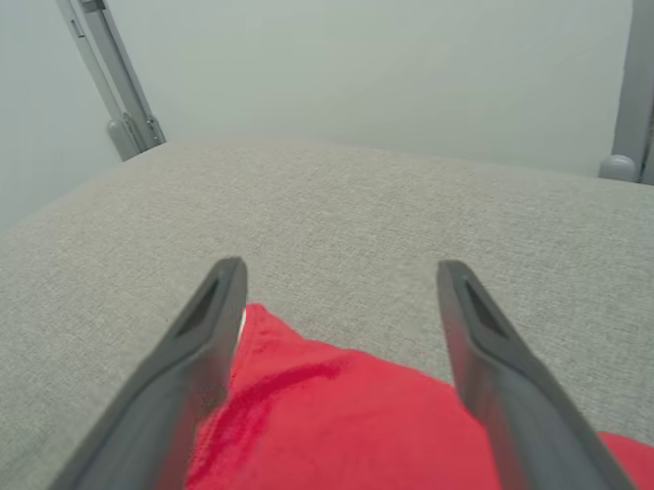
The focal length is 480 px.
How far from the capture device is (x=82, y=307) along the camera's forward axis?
34.8 cm

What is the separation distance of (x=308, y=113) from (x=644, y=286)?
0.670 metres

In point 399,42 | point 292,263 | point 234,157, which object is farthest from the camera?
point 399,42

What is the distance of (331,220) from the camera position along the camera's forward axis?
1.214 feet

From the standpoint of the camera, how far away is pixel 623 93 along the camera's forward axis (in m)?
0.564

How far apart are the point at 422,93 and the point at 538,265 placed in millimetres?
479

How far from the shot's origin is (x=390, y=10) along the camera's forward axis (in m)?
0.655

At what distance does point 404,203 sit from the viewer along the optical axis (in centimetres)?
37.2

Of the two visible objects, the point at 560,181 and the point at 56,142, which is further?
the point at 56,142

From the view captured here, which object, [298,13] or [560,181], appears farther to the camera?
[298,13]

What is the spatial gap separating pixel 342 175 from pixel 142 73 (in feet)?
2.575

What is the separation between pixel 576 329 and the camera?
24.4 centimetres

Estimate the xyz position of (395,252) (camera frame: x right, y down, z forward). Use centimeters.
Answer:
(4.6, 0.5, 32.4)

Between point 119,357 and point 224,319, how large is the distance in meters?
0.242

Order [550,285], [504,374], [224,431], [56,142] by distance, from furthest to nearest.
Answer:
[56,142], [550,285], [224,431], [504,374]

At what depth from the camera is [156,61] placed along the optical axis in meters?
0.979

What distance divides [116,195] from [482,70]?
484mm

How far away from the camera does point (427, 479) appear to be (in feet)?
0.563

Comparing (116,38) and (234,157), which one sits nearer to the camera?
(234,157)

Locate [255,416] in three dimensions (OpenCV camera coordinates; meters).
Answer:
(-0.030, 0.073, 0.206)

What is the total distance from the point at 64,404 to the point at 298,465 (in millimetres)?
172

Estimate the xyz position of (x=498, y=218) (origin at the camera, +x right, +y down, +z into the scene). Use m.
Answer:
(0.118, -0.019, 0.335)

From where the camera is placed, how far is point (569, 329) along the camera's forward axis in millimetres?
244
